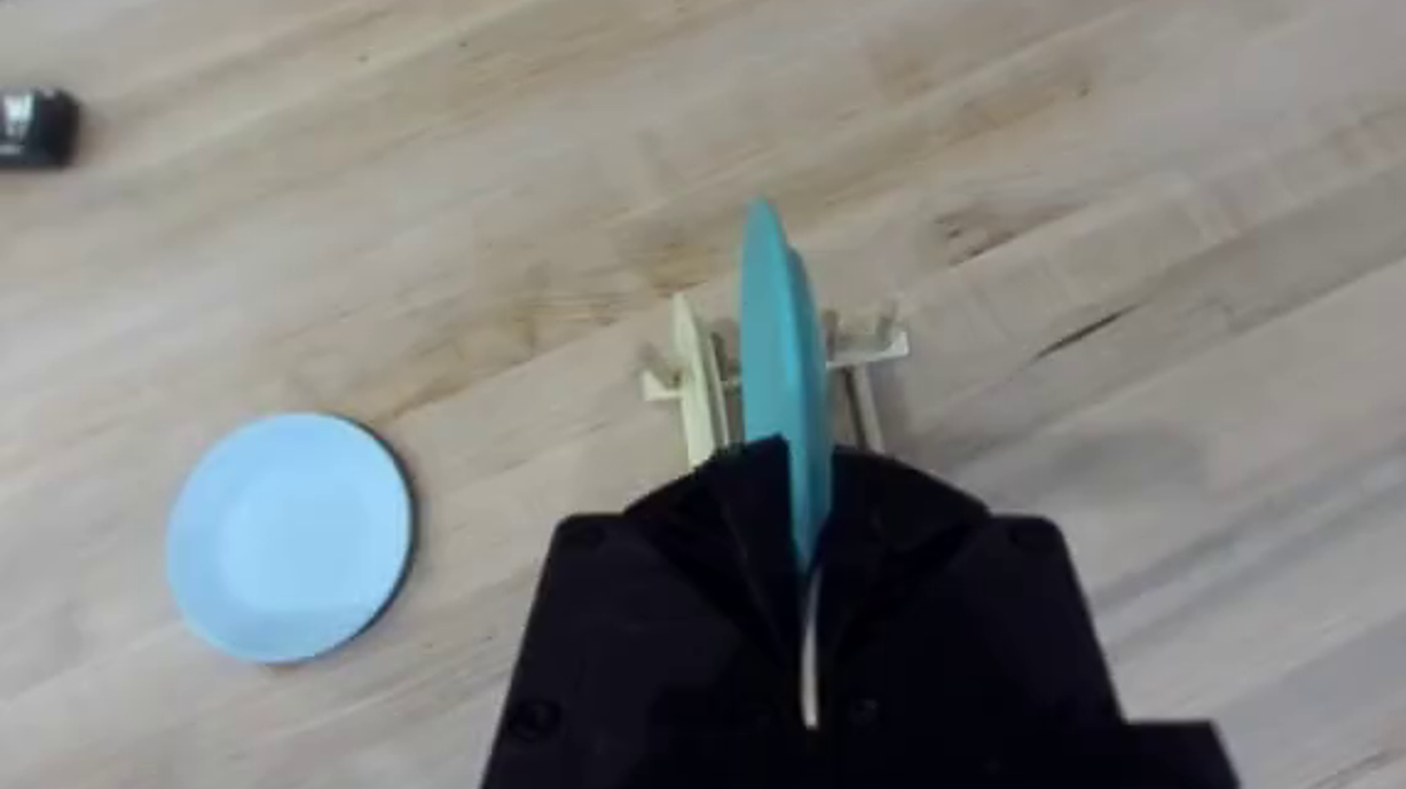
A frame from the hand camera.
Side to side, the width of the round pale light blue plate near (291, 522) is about 11.7cm.
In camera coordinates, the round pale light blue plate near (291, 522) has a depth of 42.3cm.
